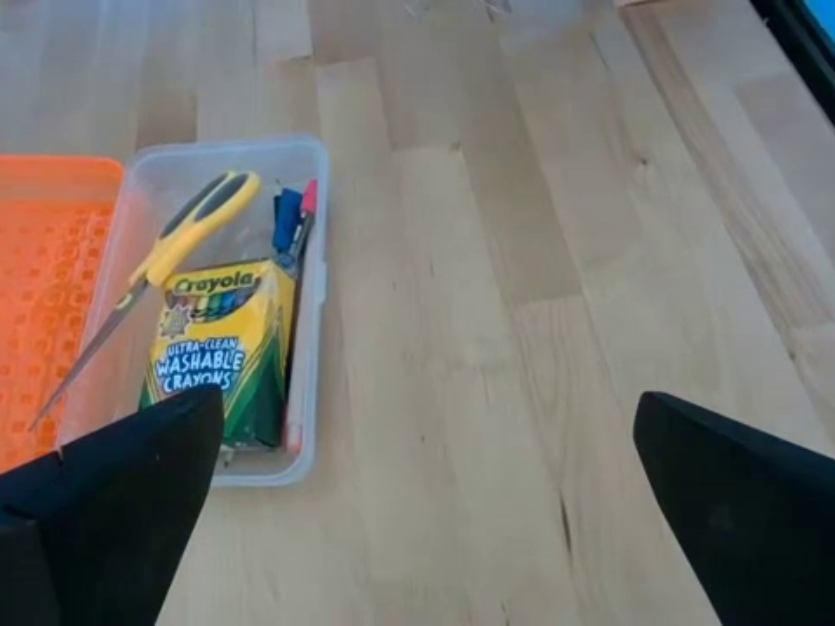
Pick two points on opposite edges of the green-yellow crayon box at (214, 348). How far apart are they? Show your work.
True size ≈ 7.5 cm
Opposite edges: (153, 342), (288, 357)
Size in the image = sqrt((288 - 153)^2 + (357 - 342)^2) = 136 px
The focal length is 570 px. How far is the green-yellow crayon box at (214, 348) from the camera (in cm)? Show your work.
Distance from the camera = focal length * true size / size in the image = 570 * 7.5 / 136 = 31.4 cm
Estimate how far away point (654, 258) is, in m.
0.33
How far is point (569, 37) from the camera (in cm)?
41.9
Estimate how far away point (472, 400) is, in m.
0.31
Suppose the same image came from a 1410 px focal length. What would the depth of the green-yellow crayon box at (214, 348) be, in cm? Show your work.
Distance from the camera = focal length * true size / size in the image = 1410 * 7.5 / 136 = 77.8 cm
